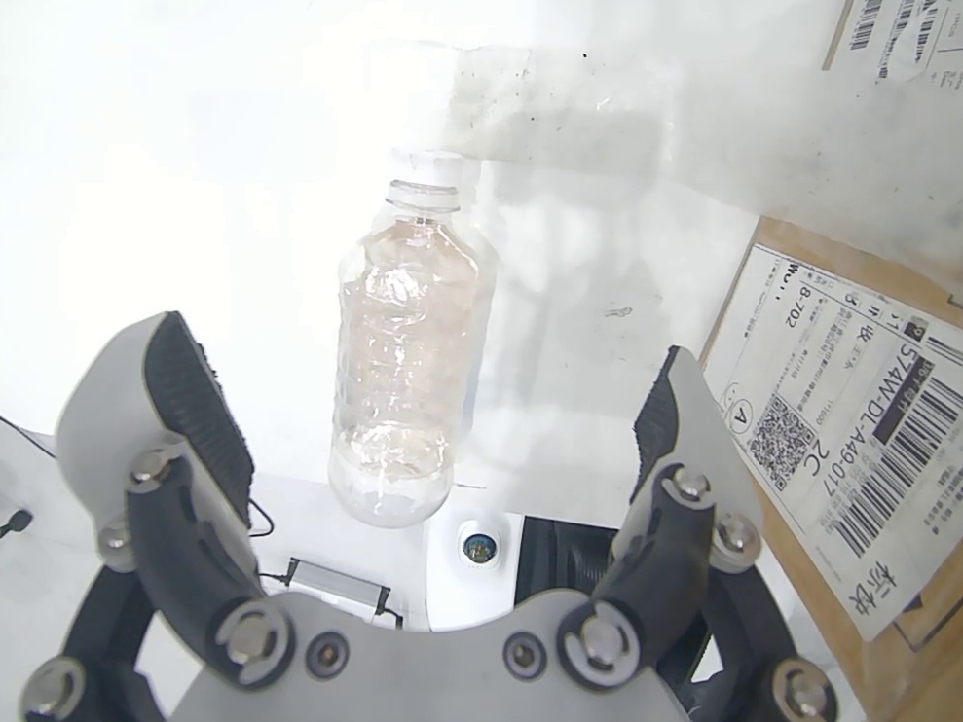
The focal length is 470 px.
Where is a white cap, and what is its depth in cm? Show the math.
Location: (433, 167)
Edges: (391, 164), (461, 170)
Size in pixels = sqrt((461 - 391)**2 + (170 - 164)**2) = 70 px
True size ~ 2.8 cm
Depth = focal length * true size / size in pixels = 470 * 2.8 / 70 = 18.8 cm
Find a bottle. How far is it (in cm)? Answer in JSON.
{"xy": [412, 278], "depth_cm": 18.7}
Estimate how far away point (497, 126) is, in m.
0.208
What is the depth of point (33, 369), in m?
0.304
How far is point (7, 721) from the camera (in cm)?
163.4
